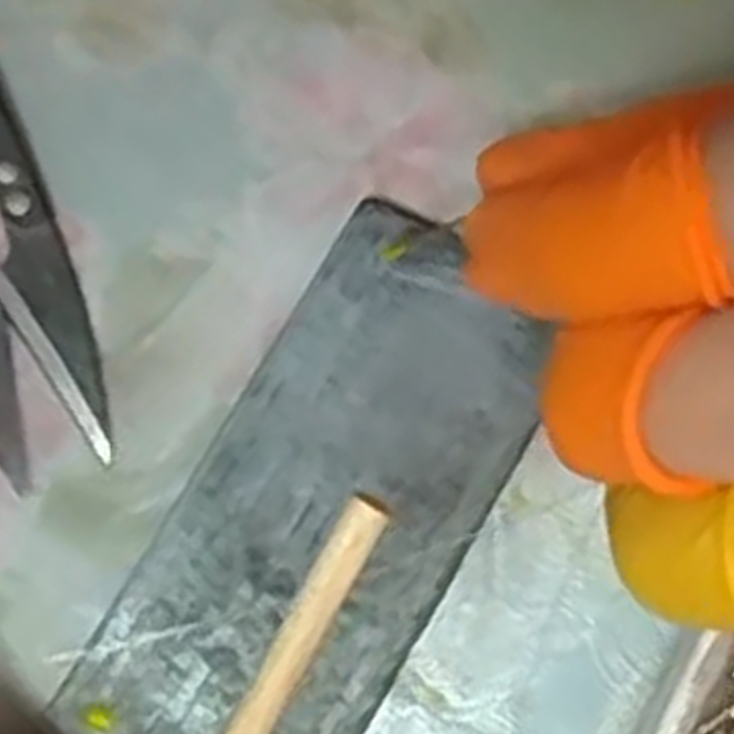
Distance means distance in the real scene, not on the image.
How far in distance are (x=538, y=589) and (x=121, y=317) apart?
0.07 metres

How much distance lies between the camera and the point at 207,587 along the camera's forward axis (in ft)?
0.69

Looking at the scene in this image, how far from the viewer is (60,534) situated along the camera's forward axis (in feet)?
0.71

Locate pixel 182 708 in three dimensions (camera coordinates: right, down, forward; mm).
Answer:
(-24, 45, 207)

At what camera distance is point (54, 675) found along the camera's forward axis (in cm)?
21.0

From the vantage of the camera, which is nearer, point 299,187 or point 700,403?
point 700,403

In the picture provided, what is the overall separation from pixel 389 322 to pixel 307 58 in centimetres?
4.4

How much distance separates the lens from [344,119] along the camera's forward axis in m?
0.22

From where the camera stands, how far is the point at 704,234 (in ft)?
0.51

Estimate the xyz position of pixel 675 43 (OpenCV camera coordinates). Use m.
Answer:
(0.046, -0.048, 0.220)

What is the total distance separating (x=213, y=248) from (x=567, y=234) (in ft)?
0.23

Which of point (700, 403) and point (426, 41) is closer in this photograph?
point (700, 403)

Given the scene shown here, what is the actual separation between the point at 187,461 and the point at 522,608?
0.05 meters

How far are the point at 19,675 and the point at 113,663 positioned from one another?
0.01 m

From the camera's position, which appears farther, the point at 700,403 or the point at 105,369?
the point at 105,369

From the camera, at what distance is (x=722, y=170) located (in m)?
0.15

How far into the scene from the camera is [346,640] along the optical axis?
20.6 centimetres

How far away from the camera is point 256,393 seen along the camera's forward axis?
8.39 inches

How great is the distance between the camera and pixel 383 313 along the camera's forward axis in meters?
0.21

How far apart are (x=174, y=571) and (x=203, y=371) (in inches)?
1.13

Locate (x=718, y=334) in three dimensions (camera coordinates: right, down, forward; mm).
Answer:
(38, -4, 160)
